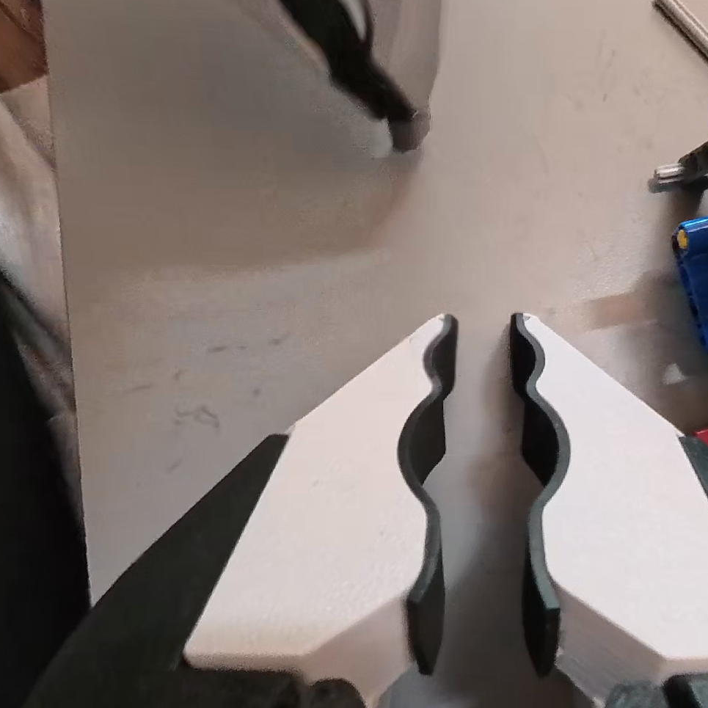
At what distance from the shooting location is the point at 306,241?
17.2 centimetres

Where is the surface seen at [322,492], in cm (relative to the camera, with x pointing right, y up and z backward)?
(-0.3, -2.0, -8.5)

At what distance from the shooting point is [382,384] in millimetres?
107

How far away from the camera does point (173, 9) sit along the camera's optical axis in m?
0.21

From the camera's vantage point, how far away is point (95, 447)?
0.545 ft

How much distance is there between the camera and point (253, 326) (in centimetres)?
16.7

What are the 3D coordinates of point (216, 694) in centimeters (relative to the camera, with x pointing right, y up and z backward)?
(-1.3, -3.5, -6.3)

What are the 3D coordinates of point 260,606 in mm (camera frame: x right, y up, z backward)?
(-9, -29, -71)

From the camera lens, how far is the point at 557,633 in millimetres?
67

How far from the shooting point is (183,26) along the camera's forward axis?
0.20 metres

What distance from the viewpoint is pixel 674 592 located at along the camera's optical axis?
0.203 feet

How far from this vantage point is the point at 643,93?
0.16 m
